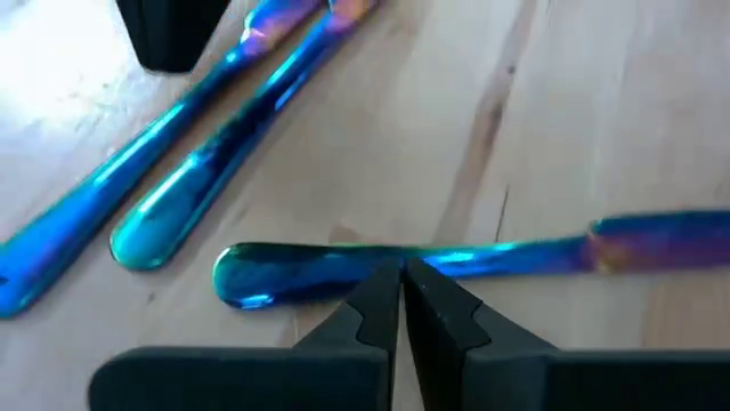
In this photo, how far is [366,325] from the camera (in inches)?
2.52

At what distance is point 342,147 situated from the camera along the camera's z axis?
0.494 ft

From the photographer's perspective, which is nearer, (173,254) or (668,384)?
(668,384)

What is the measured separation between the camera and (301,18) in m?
0.171

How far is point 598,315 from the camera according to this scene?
0.439 feet

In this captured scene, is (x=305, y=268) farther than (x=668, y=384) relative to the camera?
Yes

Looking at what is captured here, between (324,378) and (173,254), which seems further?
(173,254)

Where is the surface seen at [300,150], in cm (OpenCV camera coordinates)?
(-2.7, -2.4, 14.8)

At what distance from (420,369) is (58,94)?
6.76 inches

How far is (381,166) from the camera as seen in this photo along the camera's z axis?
14.9cm

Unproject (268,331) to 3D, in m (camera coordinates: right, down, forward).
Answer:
(-0.033, 0.040, 0.121)

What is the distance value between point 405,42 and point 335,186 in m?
0.084

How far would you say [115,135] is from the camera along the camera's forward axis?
14.2 cm

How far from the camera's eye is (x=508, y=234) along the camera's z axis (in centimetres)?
14.2

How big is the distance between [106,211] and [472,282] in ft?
0.438

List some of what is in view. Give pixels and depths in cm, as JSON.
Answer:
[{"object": "knife handle", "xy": [341, 271], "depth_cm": 12.9}]

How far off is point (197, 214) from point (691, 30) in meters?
0.267

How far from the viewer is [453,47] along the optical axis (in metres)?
0.178
